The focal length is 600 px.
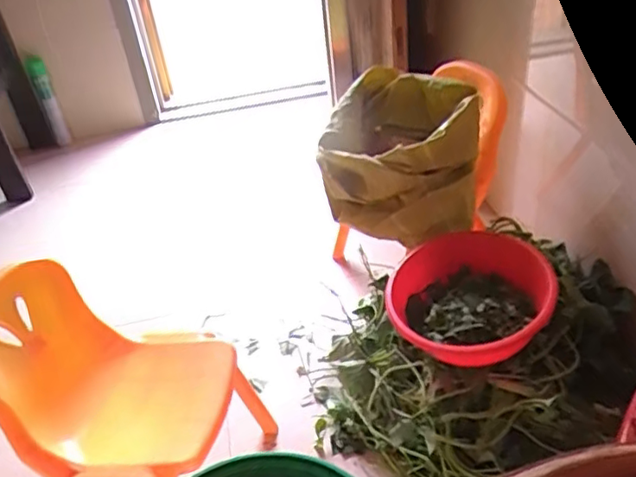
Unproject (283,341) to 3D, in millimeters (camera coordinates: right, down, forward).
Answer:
(-86, 252, 1471)

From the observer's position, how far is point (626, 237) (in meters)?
1.33

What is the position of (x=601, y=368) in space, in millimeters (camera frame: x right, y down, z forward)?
(578, 266, 1230)

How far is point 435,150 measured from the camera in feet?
4.23

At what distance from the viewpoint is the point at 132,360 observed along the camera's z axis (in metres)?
1.07

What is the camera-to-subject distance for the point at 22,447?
855 millimetres

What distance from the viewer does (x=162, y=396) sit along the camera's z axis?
1.01 metres

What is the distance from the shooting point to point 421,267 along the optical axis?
1.23m

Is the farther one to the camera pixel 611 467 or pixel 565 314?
pixel 565 314

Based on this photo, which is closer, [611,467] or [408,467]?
[611,467]

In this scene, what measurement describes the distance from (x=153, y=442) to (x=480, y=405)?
56.3 cm

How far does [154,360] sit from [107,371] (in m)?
0.08

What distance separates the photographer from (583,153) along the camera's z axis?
5.970 ft

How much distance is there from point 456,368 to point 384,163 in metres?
0.47

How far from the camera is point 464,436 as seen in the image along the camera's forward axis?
1.05 meters

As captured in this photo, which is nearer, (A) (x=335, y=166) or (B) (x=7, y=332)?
(B) (x=7, y=332)

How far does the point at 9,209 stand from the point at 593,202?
76.41 inches

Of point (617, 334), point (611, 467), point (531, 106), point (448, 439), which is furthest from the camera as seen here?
point (531, 106)

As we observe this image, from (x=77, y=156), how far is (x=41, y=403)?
1.91 meters

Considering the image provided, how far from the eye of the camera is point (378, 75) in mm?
1593

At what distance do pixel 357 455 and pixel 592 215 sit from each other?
950 mm

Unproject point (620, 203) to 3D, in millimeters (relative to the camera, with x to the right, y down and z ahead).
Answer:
(786, -91, 1566)

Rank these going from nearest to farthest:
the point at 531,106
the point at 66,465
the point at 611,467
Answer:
1. the point at 611,467
2. the point at 66,465
3. the point at 531,106
